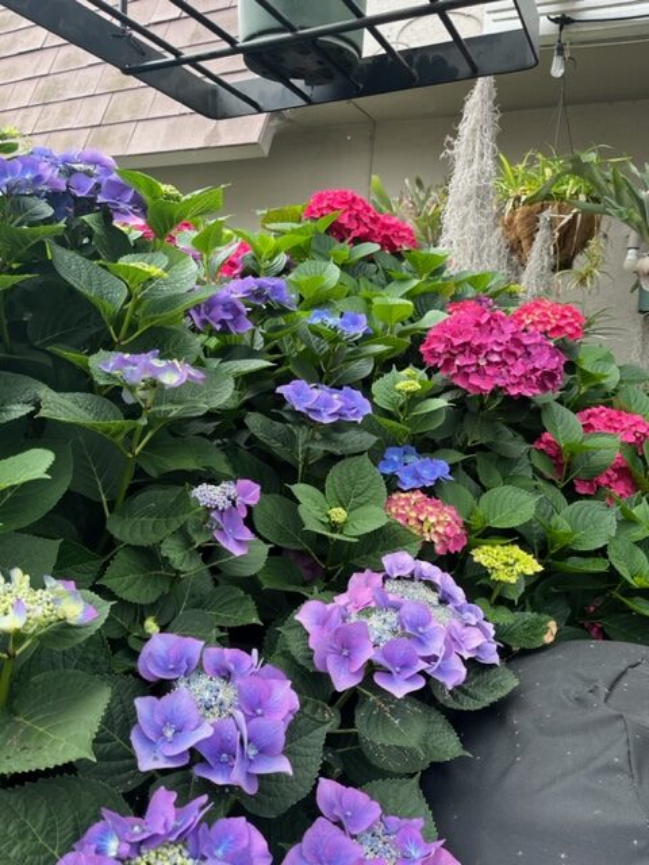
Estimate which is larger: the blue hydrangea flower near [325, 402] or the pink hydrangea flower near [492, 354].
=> The pink hydrangea flower, at its longest.
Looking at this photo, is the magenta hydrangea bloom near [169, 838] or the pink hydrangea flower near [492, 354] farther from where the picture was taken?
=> Farther: the pink hydrangea flower
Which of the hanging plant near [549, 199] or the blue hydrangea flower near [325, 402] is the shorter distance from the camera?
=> It looks like the blue hydrangea flower is nearer.
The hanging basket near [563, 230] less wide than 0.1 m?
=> no
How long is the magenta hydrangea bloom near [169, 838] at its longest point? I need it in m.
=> Maybe 0.2 m.
